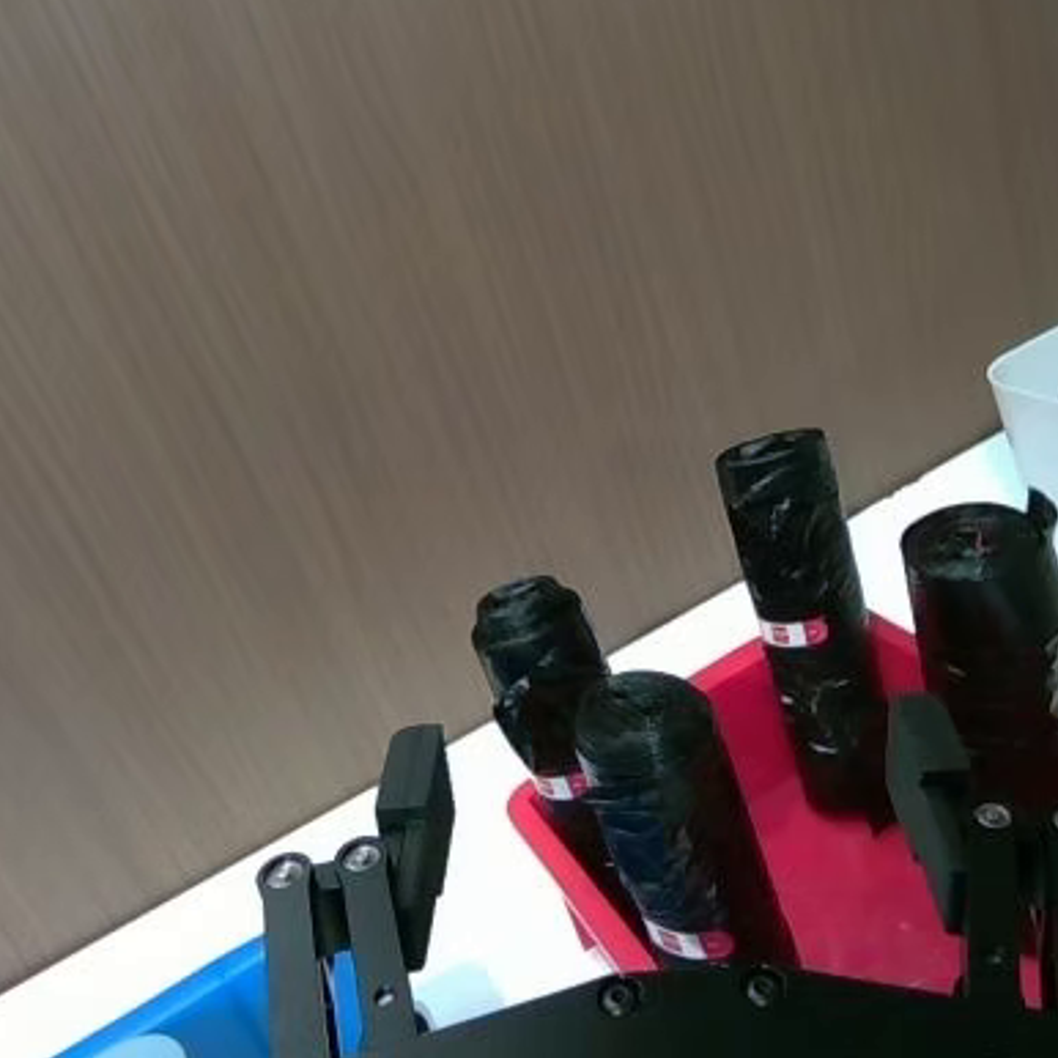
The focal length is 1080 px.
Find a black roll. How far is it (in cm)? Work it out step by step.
Position in the image: (664, 796)
Opposite edges: (608, 852), (743, 806)
Apparent size = √((743 - 608)² + (852 - 806)²) = 143 px
Real size ≈ 4.0 cm
Depth = focal length · real size / apparent size = 1080 · 4.0 / 143 = 30.2 cm
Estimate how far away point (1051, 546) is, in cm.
32.6
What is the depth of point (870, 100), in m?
0.639
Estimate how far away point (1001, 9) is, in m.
0.670
